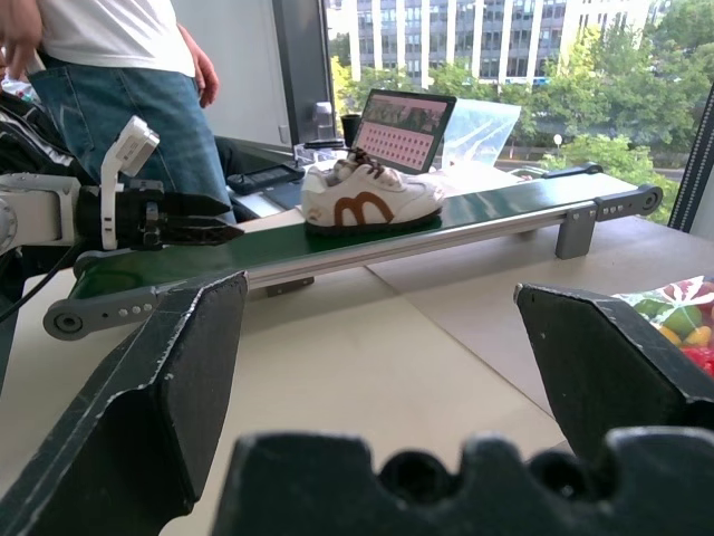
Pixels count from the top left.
Pick the farther one: pixel x=193, y=457 or pixel x=114, y=268.
Answer:
pixel x=114, y=268
Which has the larger distance to the camera, pixel x=48, y=221 or pixel x=180, y=241?
Answer:
pixel x=180, y=241
What's the camera's distance to pixel x=282, y=323? (in m) Round it.
Answer:
about 0.44 m
I'm trying to figure out if pixel x=426, y=309 or pixel x=87, y=216 is closer to the camera. Which?
Answer:
pixel x=87, y=216
